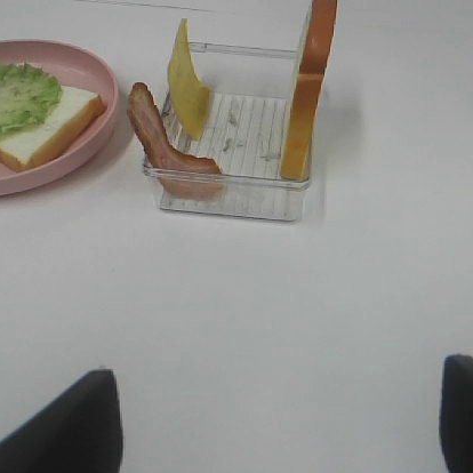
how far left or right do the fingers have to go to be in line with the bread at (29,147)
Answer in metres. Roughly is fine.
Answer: 0.20 m to the left, approximately.
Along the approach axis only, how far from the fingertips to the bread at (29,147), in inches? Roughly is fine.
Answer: 15 in along the approach axis.
